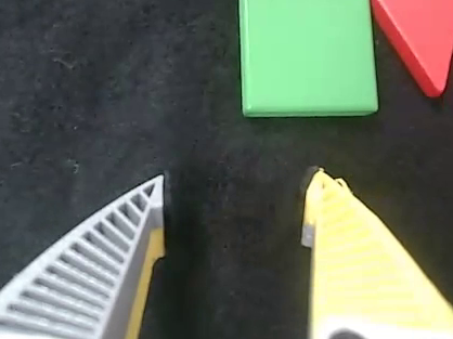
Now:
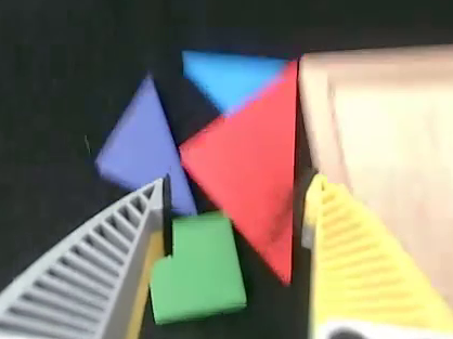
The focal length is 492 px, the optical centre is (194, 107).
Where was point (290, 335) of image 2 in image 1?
[423, 165]
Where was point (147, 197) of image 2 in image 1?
on the gripper
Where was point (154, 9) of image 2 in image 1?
out of view
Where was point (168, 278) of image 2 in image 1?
[272, 62]
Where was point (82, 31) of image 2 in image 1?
out of view
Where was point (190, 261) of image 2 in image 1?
[306, 44]
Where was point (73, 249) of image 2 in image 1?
on the gripper
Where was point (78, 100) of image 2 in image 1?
out of view
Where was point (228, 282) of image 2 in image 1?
[355, 80]
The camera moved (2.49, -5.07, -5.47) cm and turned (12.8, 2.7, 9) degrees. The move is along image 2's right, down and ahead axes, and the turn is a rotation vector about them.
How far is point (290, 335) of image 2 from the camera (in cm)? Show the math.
Match in image 1: (423, 165)
Lens distortion: small
Corrected for the turn = (423, 165) rotated by (-12.8, -2.7, -9) degrees = (420, 242)
Shift in x = 420 - 290 = 130 px
Pixels from centre = 420 - 194 = 226 px
Depth = (focal length * move right - pixels from centre * move ahead) / shift = (492 * 2.49 - 226 * (-5.47)) / 130 = (1225.08 - (-1236.22)) / 130 = 2461.3 / 130 = 18.9 cm
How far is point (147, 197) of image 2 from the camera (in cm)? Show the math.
Match in image 1: it moves with the camera, so can't triangulate
Depth ≈ 12.0 cm
